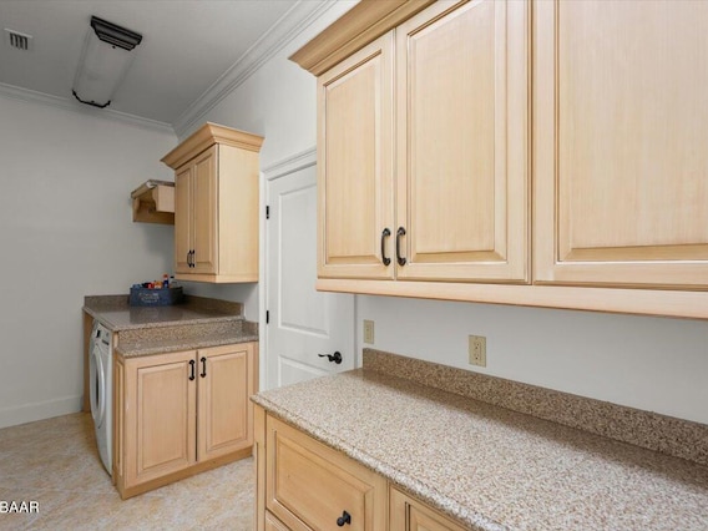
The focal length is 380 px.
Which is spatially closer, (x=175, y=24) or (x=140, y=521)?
(x=140, y=521)

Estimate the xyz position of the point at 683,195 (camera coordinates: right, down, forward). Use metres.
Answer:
(0.63, -0.14, 0.76)

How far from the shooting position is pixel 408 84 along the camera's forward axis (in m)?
1.27

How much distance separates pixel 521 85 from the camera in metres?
0.99

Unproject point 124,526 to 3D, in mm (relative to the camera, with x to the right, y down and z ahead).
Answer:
(-1206, 1366, 1936)

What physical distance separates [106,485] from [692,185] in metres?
3.07

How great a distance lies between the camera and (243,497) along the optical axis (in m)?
2.22

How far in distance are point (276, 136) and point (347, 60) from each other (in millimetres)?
1174

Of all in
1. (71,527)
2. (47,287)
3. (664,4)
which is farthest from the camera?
(47,287)

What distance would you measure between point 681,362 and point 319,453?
39.8 inches

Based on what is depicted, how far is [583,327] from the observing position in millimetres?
1186

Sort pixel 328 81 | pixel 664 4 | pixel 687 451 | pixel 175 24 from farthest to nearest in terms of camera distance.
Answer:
pixel 175 24 > pixel 328 81 > pixel 687 451 > pixel 664 4

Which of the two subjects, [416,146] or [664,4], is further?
[416,146]

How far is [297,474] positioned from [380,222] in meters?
0.90

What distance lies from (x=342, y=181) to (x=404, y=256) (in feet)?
1.43

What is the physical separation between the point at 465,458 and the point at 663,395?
55cm

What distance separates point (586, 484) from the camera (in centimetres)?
89

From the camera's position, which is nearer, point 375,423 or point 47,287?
point 375,423

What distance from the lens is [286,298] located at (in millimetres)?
2480

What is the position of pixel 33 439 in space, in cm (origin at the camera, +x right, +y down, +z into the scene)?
(-255, 138, 290)

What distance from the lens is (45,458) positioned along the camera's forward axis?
103 inches

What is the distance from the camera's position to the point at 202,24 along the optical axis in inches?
93.6

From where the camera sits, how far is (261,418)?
1406 mm
